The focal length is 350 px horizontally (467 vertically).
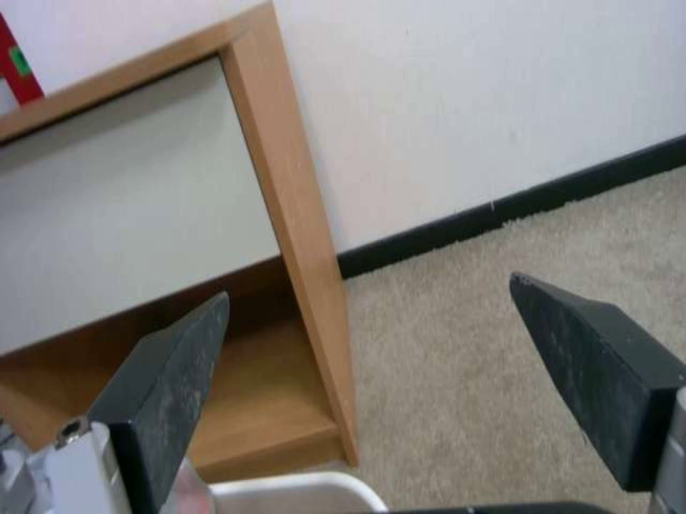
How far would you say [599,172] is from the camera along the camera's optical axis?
0.773 m

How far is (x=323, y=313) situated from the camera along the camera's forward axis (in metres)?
0.489

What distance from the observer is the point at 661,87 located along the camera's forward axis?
0.719m

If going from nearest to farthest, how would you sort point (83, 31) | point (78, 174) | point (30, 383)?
point (78, 174)
point (30, 383)
point (83, 31)

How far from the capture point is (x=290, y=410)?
0.518m

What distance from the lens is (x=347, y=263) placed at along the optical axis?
2.590 feet

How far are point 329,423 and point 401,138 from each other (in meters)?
0.443

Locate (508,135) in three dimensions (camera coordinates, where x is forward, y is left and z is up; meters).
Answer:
(0.726, -0.349, 0.195)

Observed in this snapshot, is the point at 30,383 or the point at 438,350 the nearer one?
the point at 30,383

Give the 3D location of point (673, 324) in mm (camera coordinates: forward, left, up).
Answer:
(521, -504, -76)

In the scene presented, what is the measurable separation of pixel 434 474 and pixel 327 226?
401 millimetres

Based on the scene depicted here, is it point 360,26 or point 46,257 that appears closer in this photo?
point 46,257

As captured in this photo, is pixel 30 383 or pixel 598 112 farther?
pixel 598 112

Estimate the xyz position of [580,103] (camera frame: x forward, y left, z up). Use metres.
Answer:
(0.715, -0.496, 0.243)

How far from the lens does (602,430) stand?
84 mm

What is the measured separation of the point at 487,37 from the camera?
2.140 feet

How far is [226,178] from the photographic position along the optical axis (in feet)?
1.109

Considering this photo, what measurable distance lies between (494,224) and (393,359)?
0.365 m

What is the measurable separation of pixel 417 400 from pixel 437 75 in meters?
0.457

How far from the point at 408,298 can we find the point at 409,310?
2.9cm

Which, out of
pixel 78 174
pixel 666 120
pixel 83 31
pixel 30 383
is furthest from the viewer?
pixel 666 120

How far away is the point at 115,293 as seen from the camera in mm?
371

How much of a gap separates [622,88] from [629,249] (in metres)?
0.265
